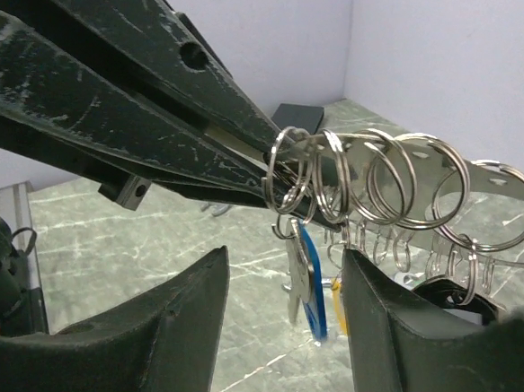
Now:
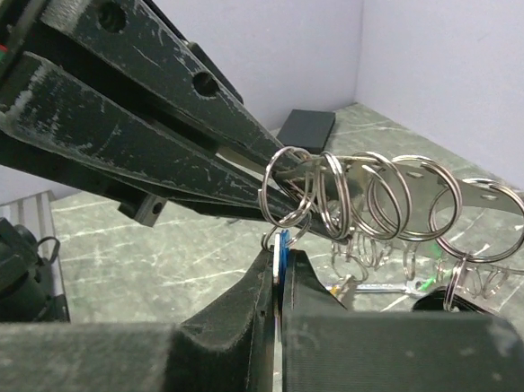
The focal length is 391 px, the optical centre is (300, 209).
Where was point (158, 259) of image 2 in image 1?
[140, 252]
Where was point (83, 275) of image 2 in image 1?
[61, 268]
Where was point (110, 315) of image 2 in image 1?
[88, 308]
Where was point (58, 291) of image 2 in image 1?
[34, 284]
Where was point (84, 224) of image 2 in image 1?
[63, 216]
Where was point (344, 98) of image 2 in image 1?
[333, 93]
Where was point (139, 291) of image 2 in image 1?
[120, 284]
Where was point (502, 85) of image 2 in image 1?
[491, 81]
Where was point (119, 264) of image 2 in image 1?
[99, 256]
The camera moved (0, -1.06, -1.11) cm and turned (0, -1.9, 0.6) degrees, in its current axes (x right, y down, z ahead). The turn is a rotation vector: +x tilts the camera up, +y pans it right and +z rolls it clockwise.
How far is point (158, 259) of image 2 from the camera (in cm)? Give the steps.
Match in image 1: (140, 252)
Lens distortion: small
Without the rotation = (140, 252) rotated by (0, 1.9, -0.6) degrees = (155, 253)
Disparity in y = 253 − 259 = -6 px, too small to triangulate
Depth ≈ 57.1 cm
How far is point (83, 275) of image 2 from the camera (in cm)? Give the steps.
Match in image 1: (61, 268)
Lens distortion: small
Without the rotation = (61, 268) rotated by (0, 1.9, -0.6) degrees = (79, 269)
Disparity in y = 269 − 275 = -6 px, too small to triangulate
Depth ≈ 55.2 cm
